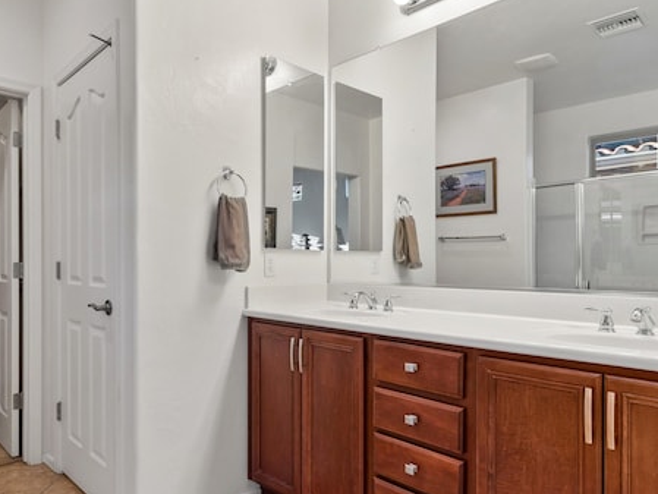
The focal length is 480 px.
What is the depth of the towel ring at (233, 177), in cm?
212.7
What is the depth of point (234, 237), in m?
2.014
